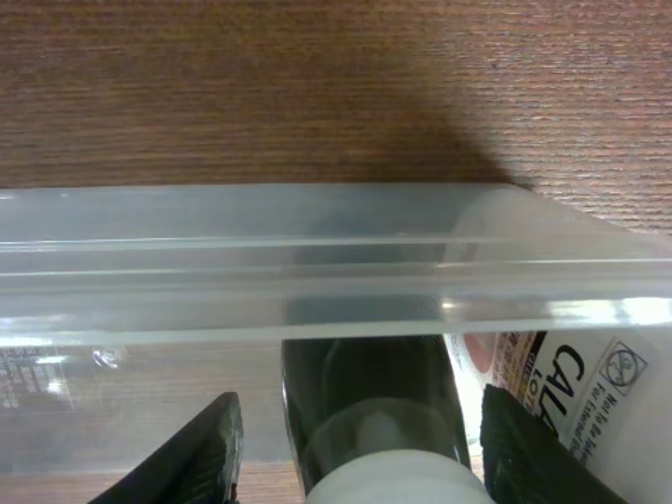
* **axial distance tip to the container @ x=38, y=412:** 0.055 m
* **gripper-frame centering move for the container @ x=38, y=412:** 0.114 m to the left, 0.054 m down
